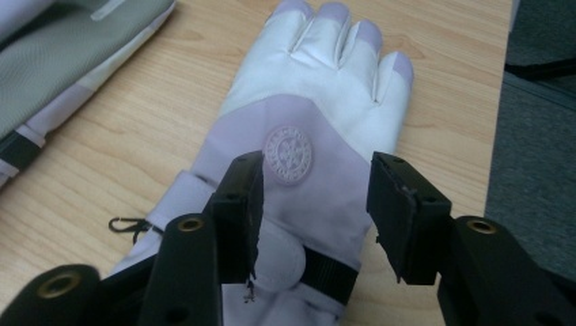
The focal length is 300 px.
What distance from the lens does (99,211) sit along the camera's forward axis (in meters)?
0.17

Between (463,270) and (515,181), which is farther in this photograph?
(515,181)

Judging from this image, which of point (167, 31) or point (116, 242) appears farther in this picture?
point (167, 31)

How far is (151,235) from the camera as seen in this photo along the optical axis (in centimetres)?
13.3

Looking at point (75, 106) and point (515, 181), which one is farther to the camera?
point (515, 181)

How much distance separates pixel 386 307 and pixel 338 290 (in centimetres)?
3.7

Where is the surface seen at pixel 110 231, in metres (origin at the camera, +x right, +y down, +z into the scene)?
(-0.097, 0.038, 0.161)

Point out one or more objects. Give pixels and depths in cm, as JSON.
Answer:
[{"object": "round emblem", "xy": [290, 155], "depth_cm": 15.3}, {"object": "small clip", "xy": [124, 224], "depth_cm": 16.3}]

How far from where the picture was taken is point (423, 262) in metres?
0.07

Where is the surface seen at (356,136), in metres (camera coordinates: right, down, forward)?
(0.037, -0.014, 0.160)

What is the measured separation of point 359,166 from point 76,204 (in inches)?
6.26

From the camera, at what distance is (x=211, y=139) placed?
6.37 inches

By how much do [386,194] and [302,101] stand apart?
8.7cm

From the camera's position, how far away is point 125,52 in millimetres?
198

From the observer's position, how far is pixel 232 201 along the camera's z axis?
0.07 metres

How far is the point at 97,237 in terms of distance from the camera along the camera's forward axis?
16.0cm

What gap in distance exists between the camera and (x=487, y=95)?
8.71 inches

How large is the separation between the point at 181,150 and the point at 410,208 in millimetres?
149
